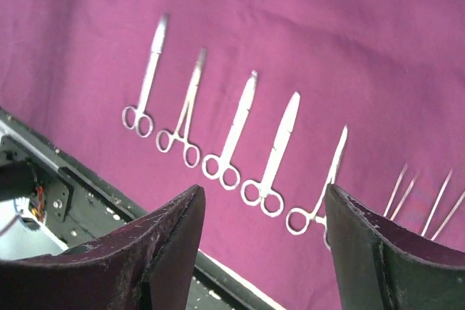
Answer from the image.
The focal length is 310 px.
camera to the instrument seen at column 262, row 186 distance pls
Looks like 13 in.
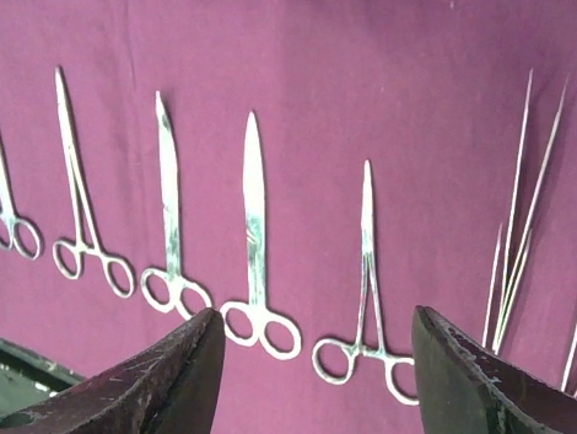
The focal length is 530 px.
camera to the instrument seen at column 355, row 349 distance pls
Looks like 11 in.
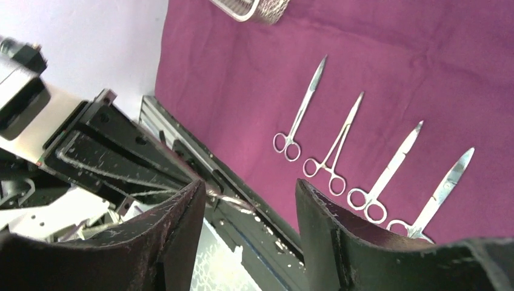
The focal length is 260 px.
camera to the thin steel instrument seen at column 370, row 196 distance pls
Looks like 13 in.
